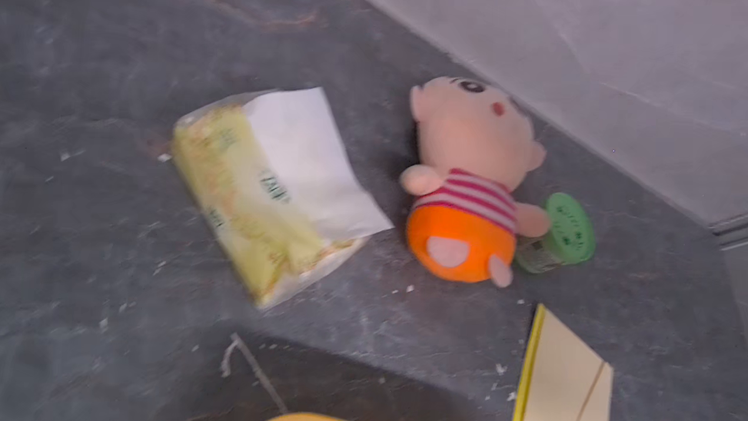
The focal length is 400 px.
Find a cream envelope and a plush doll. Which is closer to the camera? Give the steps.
Cream envelope: at (561, 420), depth: about 37.1 cm
Plush doll: at (478, 148), depth: about 32.3 cm
Depths: 32.3 < 37.1
Answer: plush doll
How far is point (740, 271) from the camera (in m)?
0.647
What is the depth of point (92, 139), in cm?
26.2
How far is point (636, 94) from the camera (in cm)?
52.7
